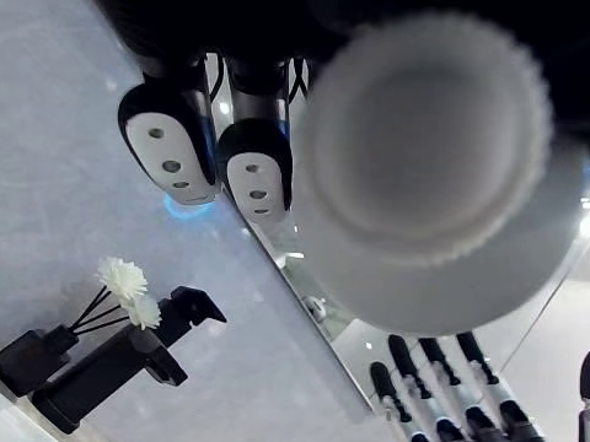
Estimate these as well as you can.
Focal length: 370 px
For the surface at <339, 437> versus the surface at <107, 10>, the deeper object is the surface at <339, 437>.
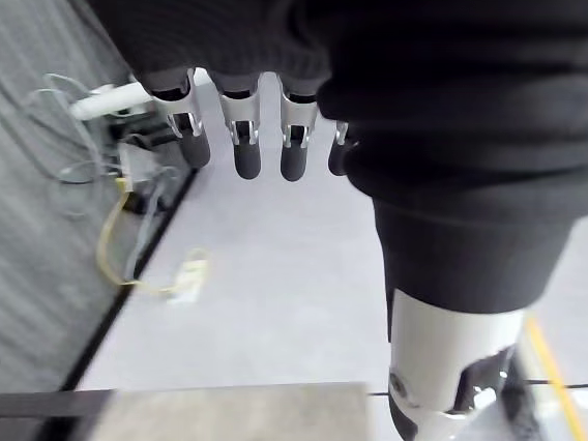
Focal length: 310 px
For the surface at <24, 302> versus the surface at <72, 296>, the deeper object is the surface at <72, 296>.
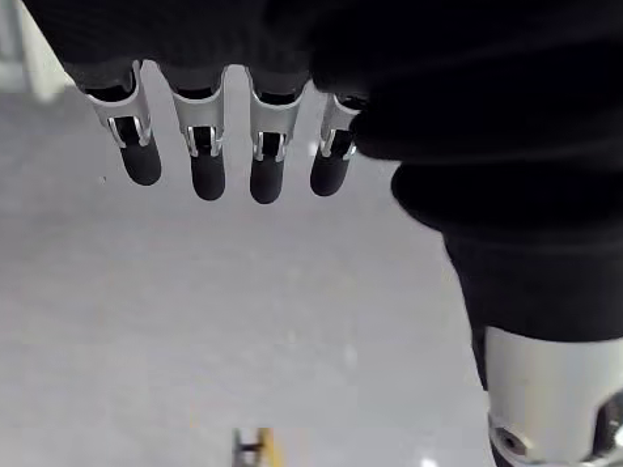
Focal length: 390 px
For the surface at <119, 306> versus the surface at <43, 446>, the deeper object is the surface at <119, 306>.
